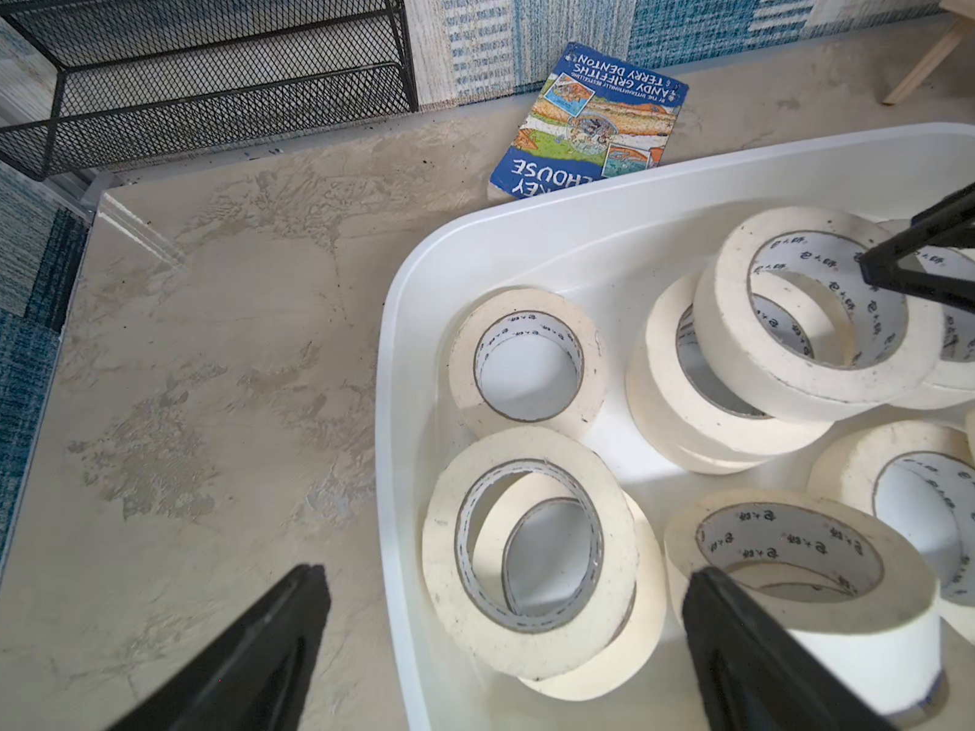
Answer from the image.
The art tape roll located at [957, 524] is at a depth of 0.270 m.
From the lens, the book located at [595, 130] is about 0.381 m away.
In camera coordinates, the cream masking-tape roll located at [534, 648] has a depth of 0.198 m.
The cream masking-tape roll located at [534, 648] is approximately 0.112 m in width.
